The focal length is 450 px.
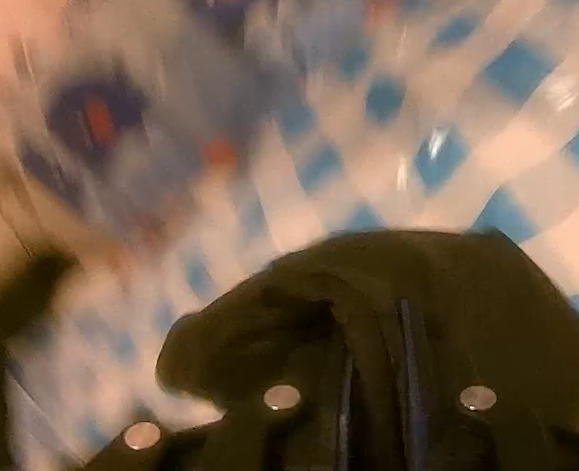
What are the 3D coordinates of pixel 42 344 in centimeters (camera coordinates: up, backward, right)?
(-21.9, -77.6, -49.6)

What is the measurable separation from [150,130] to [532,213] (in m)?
0.775

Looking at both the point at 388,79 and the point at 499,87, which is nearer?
the point at 499,87

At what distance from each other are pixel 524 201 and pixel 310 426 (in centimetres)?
24.0

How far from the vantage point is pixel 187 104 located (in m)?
0.822

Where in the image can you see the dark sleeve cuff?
[305,297]

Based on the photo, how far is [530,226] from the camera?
0.808 ft

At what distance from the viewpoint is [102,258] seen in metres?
0.995

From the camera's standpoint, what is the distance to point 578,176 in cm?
23.3

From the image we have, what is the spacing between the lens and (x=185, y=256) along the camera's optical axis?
2.051 feet

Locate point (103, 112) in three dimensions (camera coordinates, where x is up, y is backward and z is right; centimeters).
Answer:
(23.6, -84.2, -39.1)

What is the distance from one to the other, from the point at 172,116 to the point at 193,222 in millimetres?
301

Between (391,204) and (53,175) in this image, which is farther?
(53,175)

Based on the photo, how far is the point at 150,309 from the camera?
656 millimetres

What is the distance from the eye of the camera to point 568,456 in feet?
0.205

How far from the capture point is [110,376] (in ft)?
2.194

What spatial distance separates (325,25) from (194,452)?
74.0cm

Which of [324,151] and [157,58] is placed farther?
[157,58]
